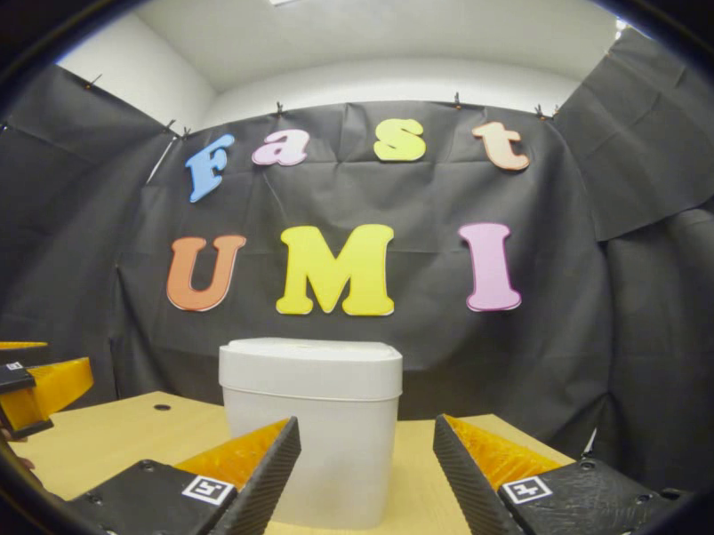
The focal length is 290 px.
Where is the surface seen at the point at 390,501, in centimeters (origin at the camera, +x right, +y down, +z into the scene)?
(4.9, 42.4, 30.3)

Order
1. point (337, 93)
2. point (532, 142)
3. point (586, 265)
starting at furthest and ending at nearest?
point (337, 93), point (532, 142), point (586, 265)

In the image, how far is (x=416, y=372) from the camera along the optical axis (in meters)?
0.734

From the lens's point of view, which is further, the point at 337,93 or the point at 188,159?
the point at 337,93

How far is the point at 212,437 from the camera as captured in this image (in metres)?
0.494

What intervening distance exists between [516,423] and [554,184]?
3.041ft

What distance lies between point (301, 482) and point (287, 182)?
990mm

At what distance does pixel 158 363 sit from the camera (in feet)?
2.660

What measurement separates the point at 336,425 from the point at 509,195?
35.50 inches

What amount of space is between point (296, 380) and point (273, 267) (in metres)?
0.690

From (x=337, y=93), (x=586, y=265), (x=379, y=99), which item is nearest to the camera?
(x=586, y=265)

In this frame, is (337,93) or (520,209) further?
(337,93)

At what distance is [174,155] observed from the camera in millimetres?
1135

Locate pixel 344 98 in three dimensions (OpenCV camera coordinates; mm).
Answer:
(-81, -1069, 1303)

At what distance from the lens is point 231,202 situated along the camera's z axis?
3.248 feet

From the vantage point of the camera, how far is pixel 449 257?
32.15 inches

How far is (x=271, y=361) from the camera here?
0.818ft

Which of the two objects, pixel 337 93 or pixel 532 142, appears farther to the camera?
pixel 337 93

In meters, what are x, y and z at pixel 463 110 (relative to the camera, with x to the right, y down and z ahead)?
(0.436, -0.781, 0.979)

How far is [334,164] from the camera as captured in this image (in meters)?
0.975

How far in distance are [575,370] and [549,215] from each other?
57.8cm

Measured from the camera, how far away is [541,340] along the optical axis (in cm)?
69.1

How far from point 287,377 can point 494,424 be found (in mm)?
681
